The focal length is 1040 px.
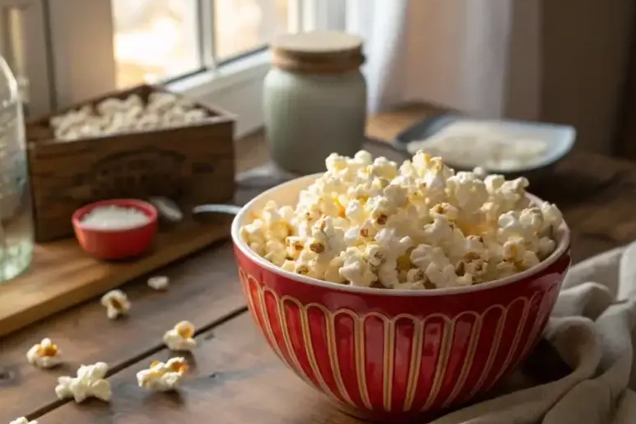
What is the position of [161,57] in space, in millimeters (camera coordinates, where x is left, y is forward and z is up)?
(228, 1513, 225)

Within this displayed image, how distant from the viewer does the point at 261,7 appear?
65.3 inches

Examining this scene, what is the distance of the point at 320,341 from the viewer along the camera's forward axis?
2.54ft

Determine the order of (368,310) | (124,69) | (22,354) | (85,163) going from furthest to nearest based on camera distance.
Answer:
1. (124,69)
2. (85,163)
3. (22,354)
4. (368,310)

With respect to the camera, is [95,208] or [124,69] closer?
[95,208]

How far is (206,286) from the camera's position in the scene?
1.08 m

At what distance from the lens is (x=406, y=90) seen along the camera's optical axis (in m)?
1.68

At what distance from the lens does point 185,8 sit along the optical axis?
5.00 ft

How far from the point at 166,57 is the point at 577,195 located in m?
0.62

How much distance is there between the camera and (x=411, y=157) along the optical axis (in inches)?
53.3

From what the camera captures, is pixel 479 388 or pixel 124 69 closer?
pixel 479 388

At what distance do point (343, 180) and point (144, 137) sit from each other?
0.40m

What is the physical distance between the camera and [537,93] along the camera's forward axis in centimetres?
185

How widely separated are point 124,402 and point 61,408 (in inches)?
2.1

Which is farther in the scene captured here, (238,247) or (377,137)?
(377,137)

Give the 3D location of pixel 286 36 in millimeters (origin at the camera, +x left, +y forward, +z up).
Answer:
(40, 1345, 227)

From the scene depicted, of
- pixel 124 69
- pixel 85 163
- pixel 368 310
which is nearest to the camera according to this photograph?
pixel 368 310

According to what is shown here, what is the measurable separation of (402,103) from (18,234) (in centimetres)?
80

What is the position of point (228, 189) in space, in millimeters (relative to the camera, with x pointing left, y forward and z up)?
(109, 1255, 28)

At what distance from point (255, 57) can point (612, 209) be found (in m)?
0.62

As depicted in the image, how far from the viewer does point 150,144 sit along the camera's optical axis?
117 cm

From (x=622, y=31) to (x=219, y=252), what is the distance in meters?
1.42

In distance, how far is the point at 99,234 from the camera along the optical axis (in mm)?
1079
